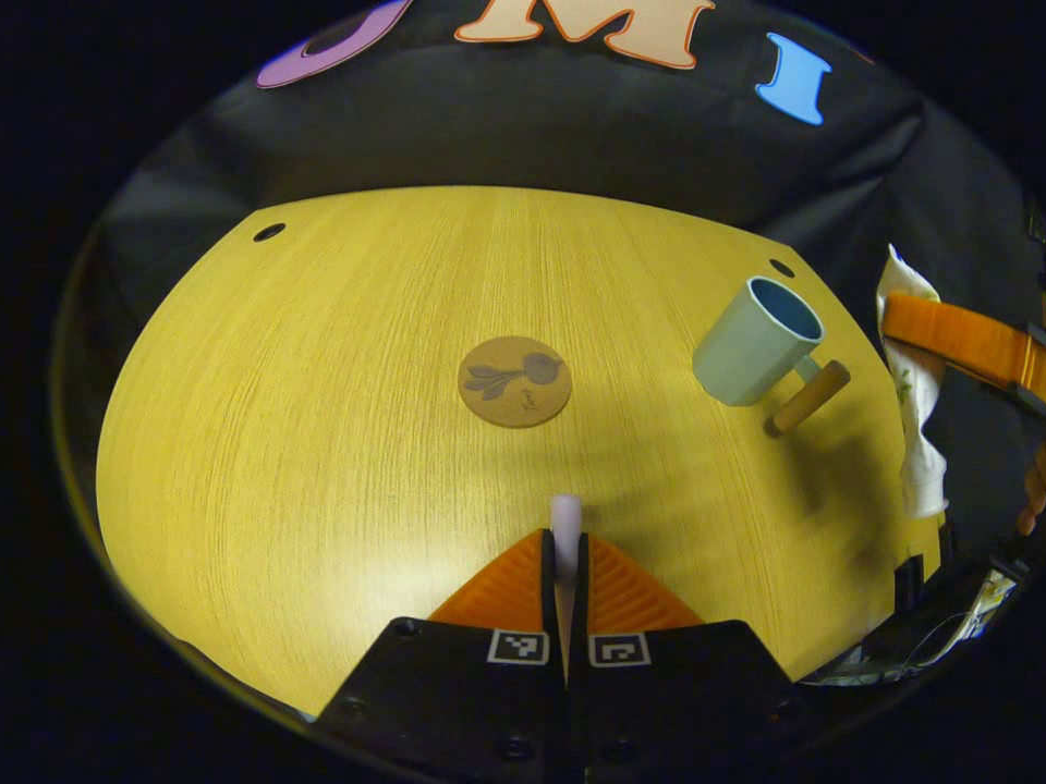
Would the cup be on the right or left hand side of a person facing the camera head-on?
Left
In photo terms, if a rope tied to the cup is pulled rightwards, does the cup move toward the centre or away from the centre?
Away from the centre
